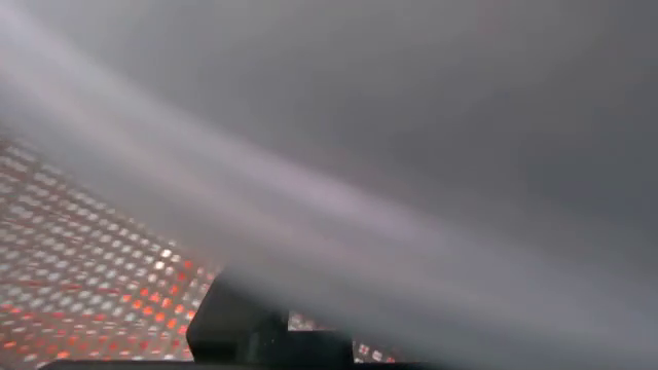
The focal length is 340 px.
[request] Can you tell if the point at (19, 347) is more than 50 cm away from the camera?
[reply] No
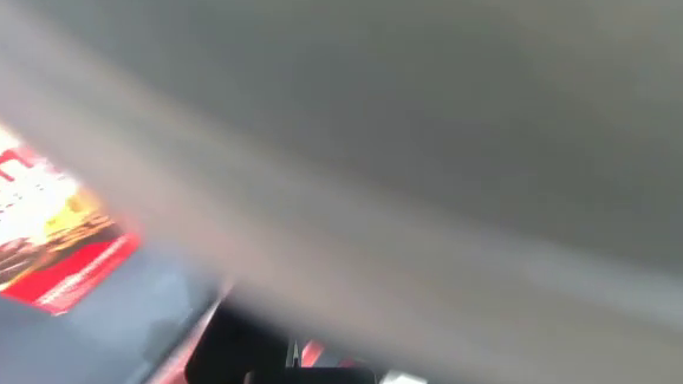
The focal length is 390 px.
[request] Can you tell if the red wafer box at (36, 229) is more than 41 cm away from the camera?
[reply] No
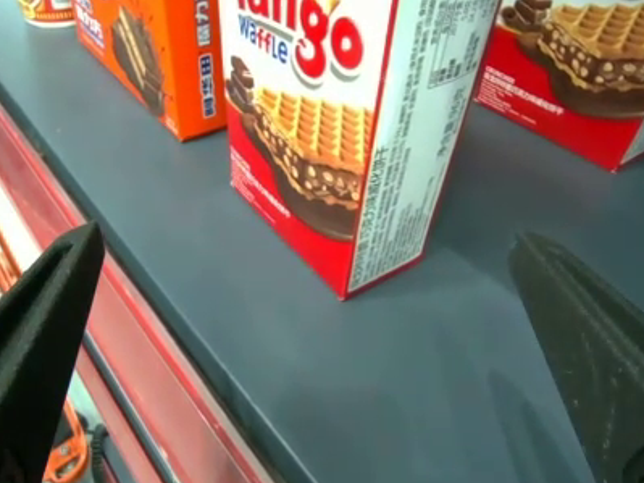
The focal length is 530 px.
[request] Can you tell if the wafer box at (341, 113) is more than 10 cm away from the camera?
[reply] Yes
